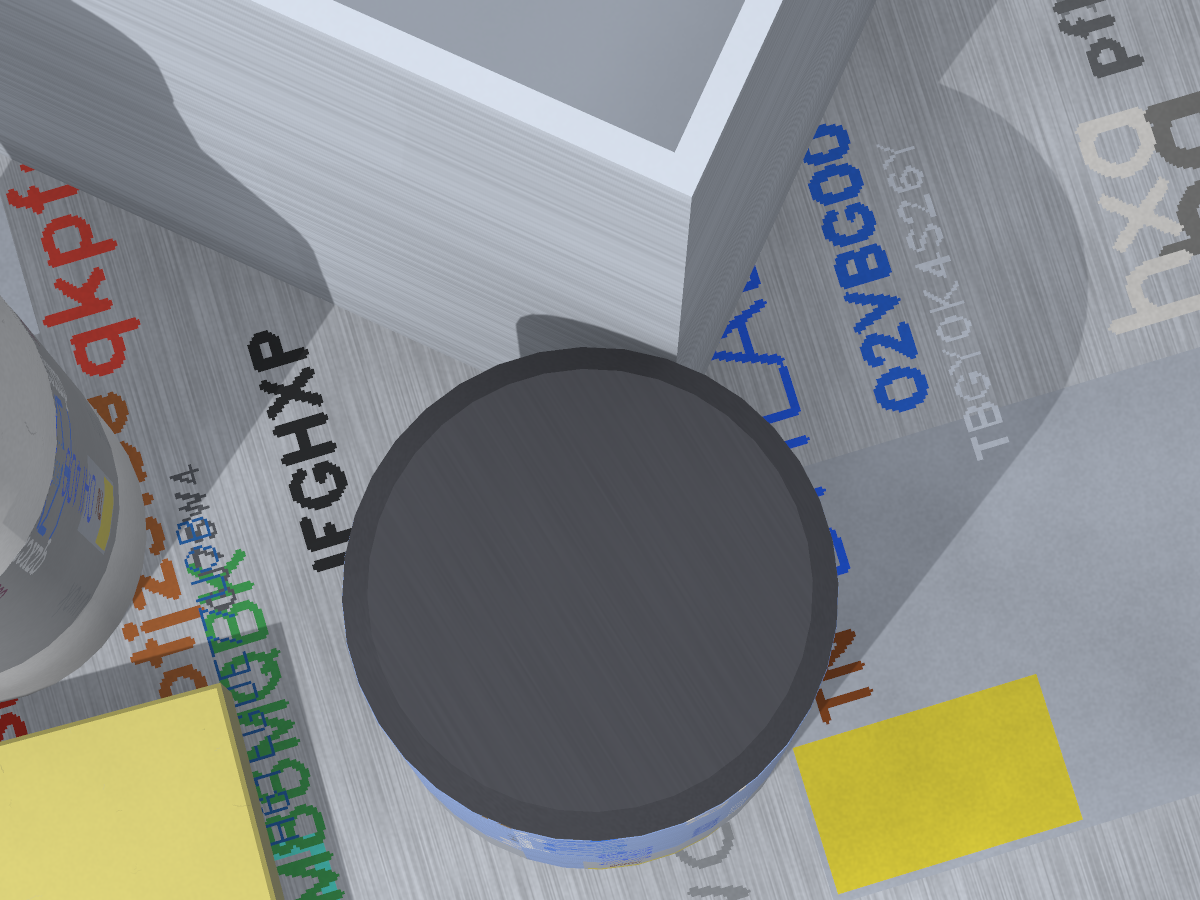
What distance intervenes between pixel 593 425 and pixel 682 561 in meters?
0.024

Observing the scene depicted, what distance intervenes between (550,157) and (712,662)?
113mm

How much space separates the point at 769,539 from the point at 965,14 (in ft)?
0.523

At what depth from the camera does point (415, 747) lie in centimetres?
59.3

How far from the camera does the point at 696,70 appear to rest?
0.716m

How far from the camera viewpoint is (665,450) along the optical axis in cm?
59.7

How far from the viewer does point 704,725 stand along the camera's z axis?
592 mm

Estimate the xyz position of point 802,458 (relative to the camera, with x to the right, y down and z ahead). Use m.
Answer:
(0.036, 0.002, 0.708)

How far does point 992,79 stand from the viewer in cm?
71.8

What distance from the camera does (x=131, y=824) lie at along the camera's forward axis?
67.8 cm

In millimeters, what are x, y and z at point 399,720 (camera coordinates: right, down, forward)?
(-30, 40, 593)

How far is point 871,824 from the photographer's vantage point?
699 mm

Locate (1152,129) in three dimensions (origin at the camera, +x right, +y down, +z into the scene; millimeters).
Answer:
(99, -57, 717)

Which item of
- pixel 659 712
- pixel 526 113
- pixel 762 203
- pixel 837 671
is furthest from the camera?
pixel 837 671

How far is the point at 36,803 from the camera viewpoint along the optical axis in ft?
2.225

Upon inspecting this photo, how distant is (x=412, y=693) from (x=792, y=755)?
0.126 meters

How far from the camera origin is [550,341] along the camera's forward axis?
0.645 m

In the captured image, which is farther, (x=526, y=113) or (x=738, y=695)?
(x=738, y=695)

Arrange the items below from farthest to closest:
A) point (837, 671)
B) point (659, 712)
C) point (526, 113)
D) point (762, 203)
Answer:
point (837, 671) → point (762, 203) → point (659, 712) → point (526, 113)

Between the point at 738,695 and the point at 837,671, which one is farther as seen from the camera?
the point at 837,671

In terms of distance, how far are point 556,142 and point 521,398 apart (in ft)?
0.354

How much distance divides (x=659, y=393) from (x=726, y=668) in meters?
0.042

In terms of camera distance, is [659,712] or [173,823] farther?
[173,823]
